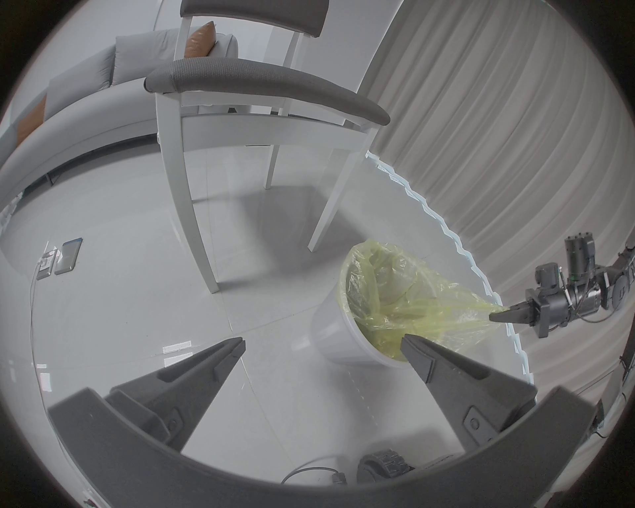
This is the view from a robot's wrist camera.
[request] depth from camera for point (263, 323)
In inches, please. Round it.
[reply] 16 in
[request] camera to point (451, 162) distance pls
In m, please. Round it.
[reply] 1.02 m
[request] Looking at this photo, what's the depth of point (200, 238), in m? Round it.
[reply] 0.26 m
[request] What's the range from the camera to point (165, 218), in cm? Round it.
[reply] 46 cm
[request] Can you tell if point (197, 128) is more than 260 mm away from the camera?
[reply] No
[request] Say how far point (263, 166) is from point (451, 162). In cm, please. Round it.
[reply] 136 cm
